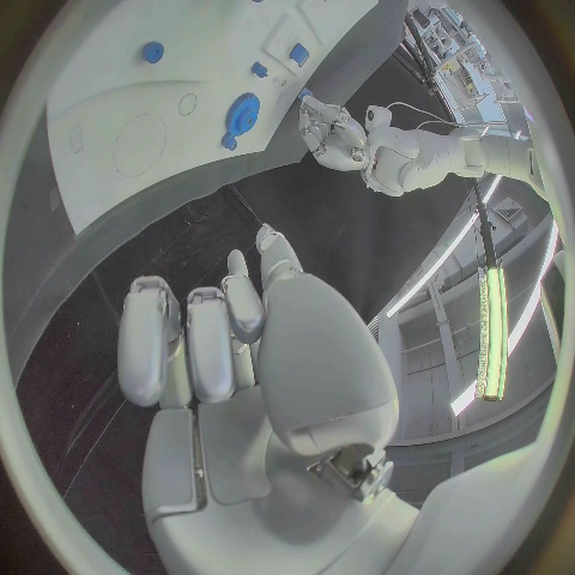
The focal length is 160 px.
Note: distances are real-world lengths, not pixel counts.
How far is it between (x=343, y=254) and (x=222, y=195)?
32.62 inches

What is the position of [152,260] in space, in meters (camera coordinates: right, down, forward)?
(-0.563, -0.093, 0.566)

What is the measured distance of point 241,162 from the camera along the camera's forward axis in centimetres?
31.6

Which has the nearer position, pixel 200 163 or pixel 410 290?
pixel 200 163

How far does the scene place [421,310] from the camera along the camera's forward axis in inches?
84.52

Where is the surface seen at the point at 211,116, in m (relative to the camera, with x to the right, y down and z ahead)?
(-0.093, -0.180, 0.155)

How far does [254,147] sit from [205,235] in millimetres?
542

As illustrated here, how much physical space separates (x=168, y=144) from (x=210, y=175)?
0.133 metres

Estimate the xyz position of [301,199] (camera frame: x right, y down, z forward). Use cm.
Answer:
(11.7, -42.9, 92.7)

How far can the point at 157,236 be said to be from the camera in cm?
57.9

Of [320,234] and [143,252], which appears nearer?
[143,252]

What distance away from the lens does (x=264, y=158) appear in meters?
0.394

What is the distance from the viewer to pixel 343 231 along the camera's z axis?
99.1cm

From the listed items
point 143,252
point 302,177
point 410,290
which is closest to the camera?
point 143,252

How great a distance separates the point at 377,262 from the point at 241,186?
3.373 feet

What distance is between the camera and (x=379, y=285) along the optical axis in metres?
1.136

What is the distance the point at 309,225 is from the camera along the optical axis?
99.3cm

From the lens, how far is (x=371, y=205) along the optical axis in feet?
2.920

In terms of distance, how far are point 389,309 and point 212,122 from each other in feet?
8.733

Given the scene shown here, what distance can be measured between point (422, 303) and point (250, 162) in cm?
314.3

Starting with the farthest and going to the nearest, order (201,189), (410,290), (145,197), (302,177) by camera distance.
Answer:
(410,290) > (302,177) > (201,189) > (145,197)

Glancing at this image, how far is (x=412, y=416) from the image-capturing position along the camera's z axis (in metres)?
1.814

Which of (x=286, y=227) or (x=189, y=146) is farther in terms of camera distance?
(x=286, y=227)
